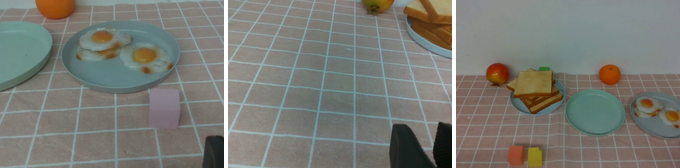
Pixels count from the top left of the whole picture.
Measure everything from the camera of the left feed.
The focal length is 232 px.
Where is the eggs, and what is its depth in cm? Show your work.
Location: (145, 56)
Edge pixels: (119, 58), (170, 58)
Apparent size = 170 - 119 = 51 px
Actual size ~ 8.1 cm
Depth = focal length * actual size / apparent size = 232 * 8.1 / 51 = 36.8 cm
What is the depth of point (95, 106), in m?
0.302
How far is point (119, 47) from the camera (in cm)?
39.0
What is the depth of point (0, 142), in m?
0.264
